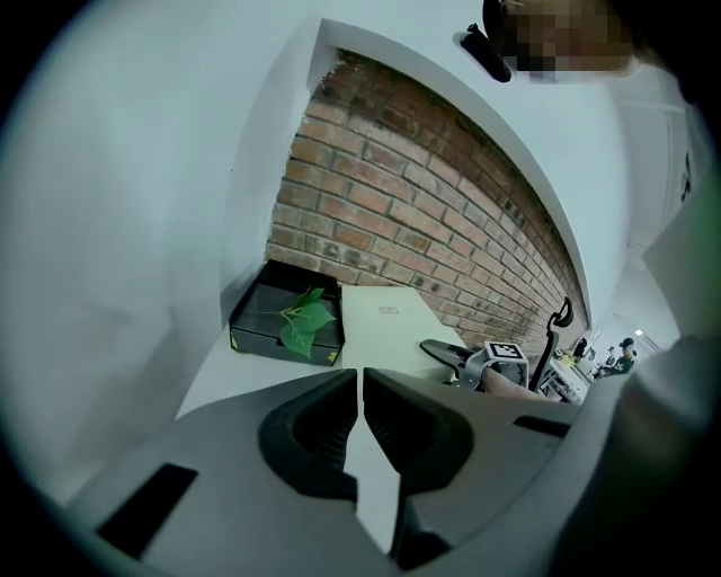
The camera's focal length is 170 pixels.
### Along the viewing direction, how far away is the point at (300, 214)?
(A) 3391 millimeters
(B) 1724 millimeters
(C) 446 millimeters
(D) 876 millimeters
(C)

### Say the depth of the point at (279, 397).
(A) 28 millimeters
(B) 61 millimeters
(B)

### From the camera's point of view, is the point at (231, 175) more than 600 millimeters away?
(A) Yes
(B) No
(B)

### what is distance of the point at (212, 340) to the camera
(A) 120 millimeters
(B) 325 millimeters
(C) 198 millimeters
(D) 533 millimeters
(B)

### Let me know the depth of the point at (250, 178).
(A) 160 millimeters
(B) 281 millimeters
(B)

